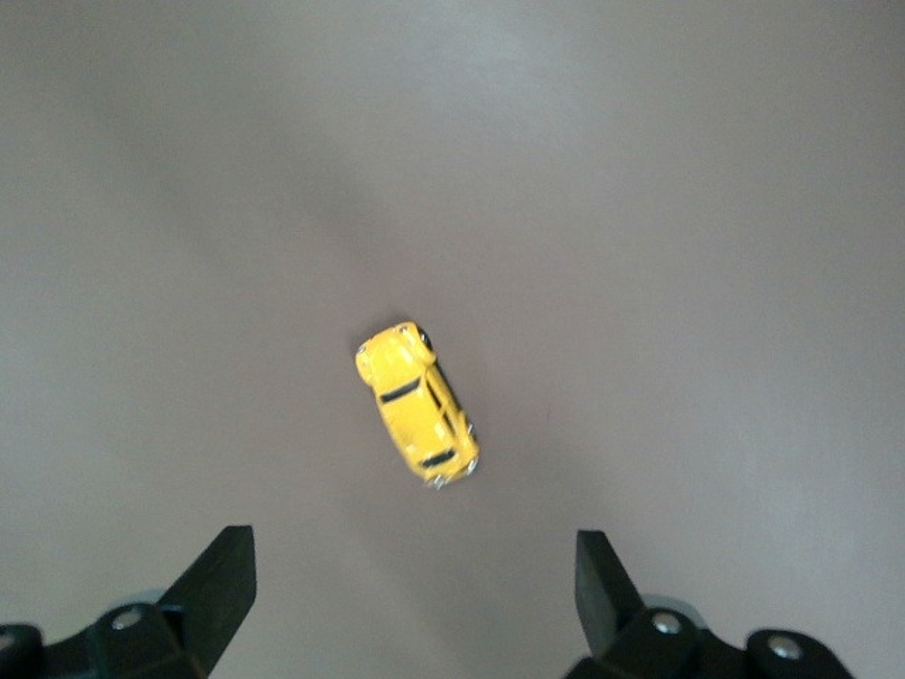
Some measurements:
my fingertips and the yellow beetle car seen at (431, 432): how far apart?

0.174 m, roughly.

